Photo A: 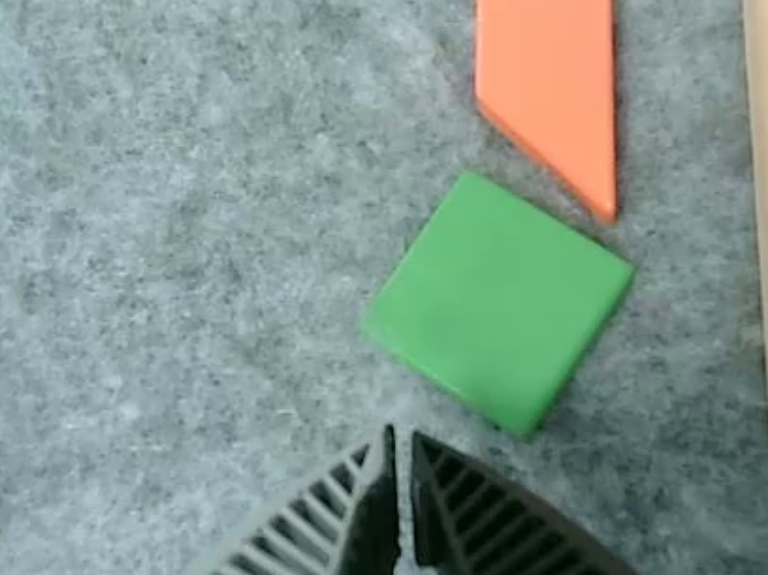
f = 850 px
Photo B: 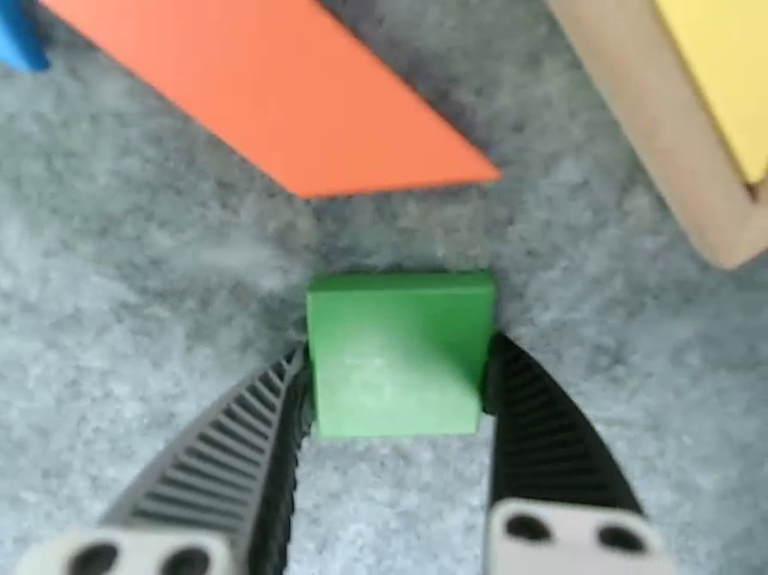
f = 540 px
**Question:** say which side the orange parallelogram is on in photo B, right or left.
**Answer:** Left

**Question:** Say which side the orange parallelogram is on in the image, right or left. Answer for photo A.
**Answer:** Right

